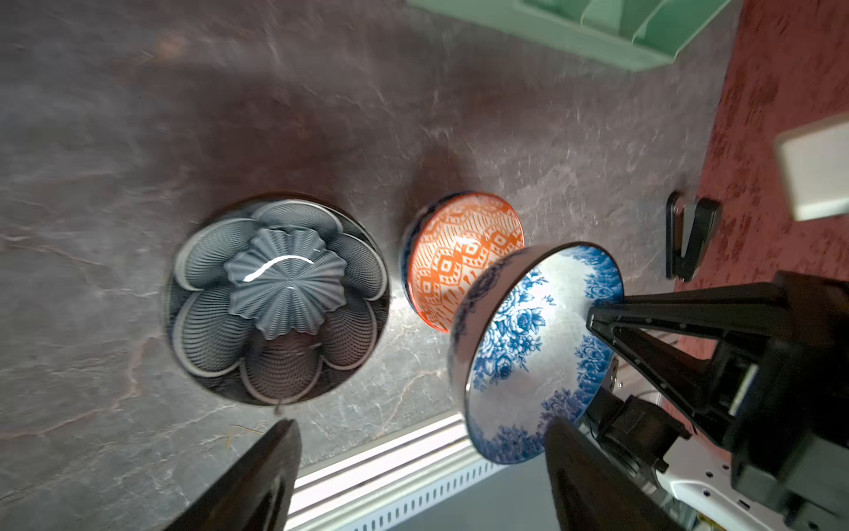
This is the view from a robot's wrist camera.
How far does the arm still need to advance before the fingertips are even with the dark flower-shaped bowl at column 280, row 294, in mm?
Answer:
Approximately 110 millimetres
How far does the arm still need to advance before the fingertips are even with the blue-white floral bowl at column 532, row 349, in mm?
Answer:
Approximately 94 millimetres
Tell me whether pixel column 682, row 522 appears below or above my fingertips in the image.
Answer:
Below
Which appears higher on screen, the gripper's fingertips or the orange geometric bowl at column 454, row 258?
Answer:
The orange geometric bowl at column 454, row 258
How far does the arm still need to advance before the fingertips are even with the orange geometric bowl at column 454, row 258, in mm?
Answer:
Approximately 211 millimetres
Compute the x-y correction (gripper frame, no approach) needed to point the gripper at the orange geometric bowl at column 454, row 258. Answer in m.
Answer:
Right by 0.035 metres / down by 0.045 metres
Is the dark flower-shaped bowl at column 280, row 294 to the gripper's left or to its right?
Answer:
Left
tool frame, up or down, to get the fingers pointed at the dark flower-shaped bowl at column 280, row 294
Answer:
Down
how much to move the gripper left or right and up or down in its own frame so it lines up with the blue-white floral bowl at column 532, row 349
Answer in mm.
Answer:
Right by 76 millimetres / down by 52 millimetres
